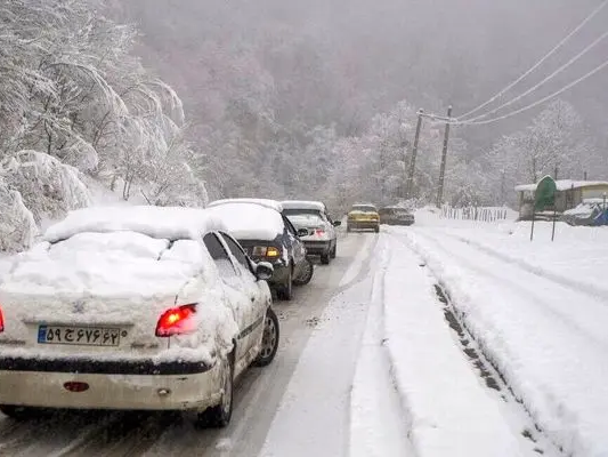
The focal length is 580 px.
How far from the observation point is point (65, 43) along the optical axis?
47.3ft

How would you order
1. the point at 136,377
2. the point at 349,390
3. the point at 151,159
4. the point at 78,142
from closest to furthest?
the point at 136,377 → the point at 349,390 → the point at 78,142 → the point at 151,159

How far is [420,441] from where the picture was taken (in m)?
3.87

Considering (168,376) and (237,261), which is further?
(237,261)

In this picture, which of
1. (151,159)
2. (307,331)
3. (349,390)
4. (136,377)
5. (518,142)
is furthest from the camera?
(518,142)

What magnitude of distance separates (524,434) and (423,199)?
2380 inches

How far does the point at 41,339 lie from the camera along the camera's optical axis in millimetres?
3753

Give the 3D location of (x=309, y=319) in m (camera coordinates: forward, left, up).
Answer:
(8.47, -0.08, -1.32)

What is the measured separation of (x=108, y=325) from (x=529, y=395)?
133 inches

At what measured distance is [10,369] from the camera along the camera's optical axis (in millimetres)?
3737

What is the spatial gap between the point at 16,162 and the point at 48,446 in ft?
29.9

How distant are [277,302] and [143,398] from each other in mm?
6254

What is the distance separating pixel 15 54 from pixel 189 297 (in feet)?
32.3

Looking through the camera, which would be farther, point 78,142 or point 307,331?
point 78,142

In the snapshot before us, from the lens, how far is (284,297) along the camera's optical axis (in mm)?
10093

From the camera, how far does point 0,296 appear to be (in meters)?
3.87

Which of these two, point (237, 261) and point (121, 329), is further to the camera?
point (237, 261)

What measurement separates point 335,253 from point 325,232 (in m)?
3.26

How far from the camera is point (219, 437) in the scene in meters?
4.17

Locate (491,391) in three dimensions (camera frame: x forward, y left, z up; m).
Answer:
(5.18, -1.66, -1.44)

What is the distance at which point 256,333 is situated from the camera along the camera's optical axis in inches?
214

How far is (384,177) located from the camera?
6840 cm

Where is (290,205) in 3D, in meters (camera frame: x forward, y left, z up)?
(15.62, 0.37, 0.63)
